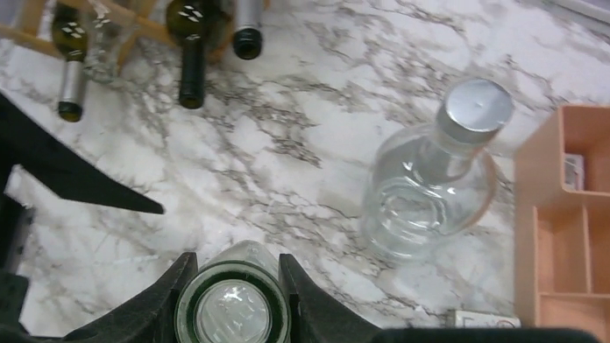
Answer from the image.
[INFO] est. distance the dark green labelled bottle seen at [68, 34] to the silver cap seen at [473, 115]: 18.0 inches
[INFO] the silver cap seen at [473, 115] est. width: 1.3 inches
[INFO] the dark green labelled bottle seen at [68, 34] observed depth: 17.9 inches
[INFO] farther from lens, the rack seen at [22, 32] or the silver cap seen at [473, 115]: the rack
